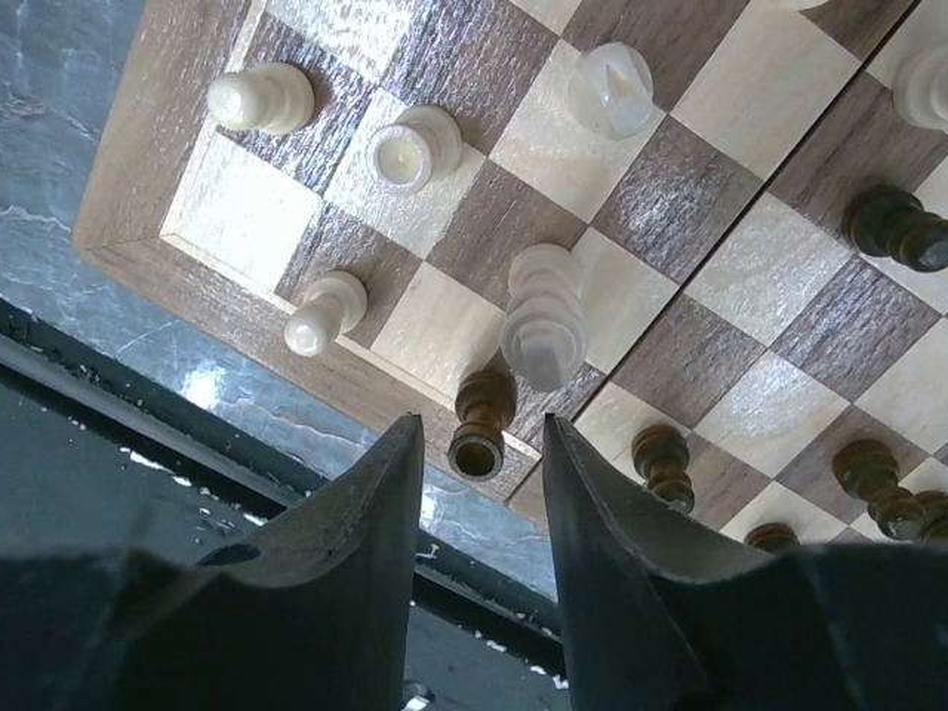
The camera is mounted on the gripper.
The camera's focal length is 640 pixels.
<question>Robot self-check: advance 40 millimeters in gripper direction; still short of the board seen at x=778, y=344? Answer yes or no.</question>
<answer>no</answer>
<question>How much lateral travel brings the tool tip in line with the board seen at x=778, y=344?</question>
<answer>77 millimeters right</answer>
